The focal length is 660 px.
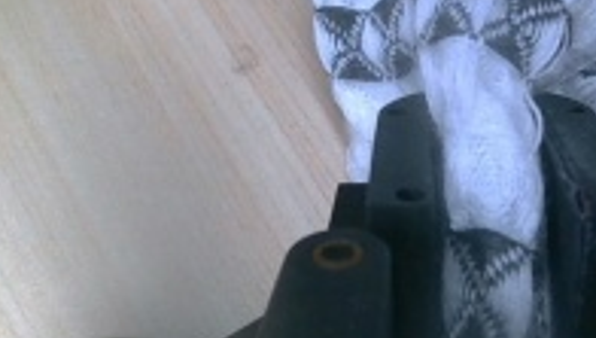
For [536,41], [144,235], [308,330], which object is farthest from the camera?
[144,235]

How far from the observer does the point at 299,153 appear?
0.13m

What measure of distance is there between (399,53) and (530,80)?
0.02m

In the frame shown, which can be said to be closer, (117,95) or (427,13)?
(427,13)

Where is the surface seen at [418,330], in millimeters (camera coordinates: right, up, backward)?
(14, -19, -78)

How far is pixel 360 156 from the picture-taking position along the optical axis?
11.7 centimetres

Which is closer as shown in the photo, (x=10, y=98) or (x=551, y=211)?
(x=551, y=211)

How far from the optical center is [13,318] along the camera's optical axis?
0.14 m

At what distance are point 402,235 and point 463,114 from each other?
21 millimetres

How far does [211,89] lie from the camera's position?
0.14 metres

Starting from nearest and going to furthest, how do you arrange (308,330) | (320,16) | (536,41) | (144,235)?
(308,330) → (536,41) → (320,16) → (144,235)

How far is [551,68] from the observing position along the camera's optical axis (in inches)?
3.52

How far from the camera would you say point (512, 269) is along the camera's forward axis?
77 millimetres

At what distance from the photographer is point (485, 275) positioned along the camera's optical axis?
0.08m

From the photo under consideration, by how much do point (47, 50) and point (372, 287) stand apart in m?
0.11

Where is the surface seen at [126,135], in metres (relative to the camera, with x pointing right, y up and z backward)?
(-0.034, 0.007, -0.142)

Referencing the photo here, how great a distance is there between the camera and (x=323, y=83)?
131 millimetres

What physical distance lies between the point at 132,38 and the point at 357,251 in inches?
3.65

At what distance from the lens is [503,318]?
0.08 m

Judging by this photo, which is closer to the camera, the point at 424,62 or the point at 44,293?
the point at 424,62

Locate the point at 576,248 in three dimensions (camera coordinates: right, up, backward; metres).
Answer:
(0.032, -0.009, -0.072)
